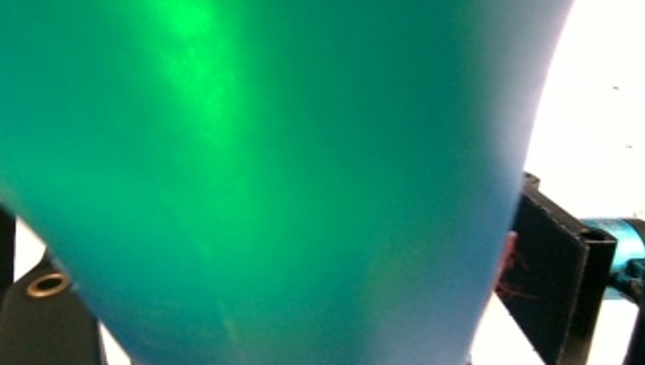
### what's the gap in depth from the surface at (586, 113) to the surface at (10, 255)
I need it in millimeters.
86 millimeters.

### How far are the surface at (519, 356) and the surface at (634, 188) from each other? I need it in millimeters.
91 millimeters.

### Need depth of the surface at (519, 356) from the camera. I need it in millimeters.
144 millimeters.

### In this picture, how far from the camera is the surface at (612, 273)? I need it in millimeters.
79 millimeters.

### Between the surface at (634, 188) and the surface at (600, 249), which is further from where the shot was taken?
The surface at (634, 188).

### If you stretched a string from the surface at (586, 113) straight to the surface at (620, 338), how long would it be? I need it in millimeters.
110 millimeters.

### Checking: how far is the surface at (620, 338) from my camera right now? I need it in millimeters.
145 millimeters.

